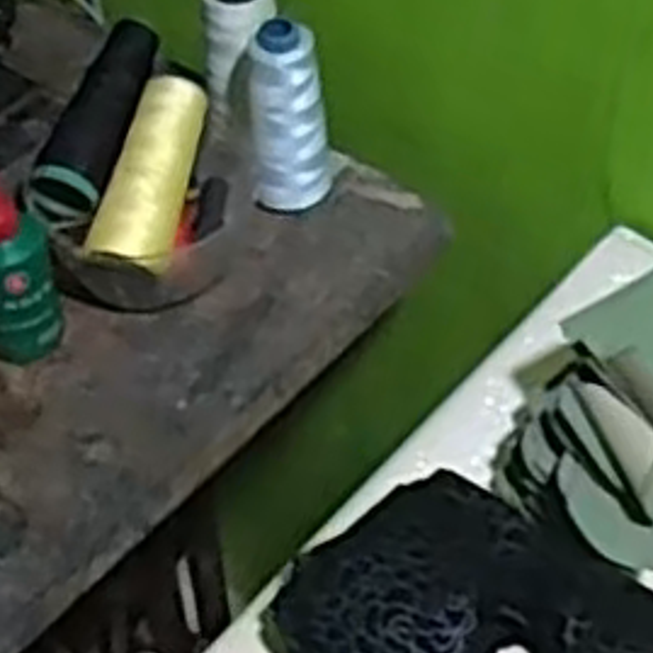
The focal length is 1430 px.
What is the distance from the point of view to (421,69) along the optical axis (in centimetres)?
80.7

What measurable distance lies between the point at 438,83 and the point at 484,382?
0.662 ft

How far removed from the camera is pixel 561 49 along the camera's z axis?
735mm

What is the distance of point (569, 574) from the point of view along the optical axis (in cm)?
60.5

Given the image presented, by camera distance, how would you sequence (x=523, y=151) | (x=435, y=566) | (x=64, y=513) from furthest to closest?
(x=523, y=151) → (x=64, y=513) → (x=435, y=566)

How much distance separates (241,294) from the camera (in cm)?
75.9

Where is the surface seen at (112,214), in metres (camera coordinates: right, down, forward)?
(-0.109, -0.057, 0.727)

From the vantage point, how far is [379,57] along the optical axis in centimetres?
82.0

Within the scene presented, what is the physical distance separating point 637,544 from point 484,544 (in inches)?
2.77

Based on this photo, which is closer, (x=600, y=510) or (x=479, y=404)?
(x=600, y=510)

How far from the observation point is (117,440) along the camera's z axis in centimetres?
70.6

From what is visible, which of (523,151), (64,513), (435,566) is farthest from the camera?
(523,151)

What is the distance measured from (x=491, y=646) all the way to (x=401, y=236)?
254 mm

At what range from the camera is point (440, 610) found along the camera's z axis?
0.588 meters

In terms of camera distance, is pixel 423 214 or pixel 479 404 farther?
pixel 423 214

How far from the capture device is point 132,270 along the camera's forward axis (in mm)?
715

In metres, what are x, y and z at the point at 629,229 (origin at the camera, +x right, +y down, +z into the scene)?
(0.163, -0.052, 0.767)

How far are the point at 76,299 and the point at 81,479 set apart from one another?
105 mm

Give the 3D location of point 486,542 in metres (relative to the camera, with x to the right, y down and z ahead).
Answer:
(0.067, 0.091, 0.608)

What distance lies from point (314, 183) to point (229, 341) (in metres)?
0.108

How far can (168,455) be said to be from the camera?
70.3 cm

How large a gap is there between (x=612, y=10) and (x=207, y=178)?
9.18 inches
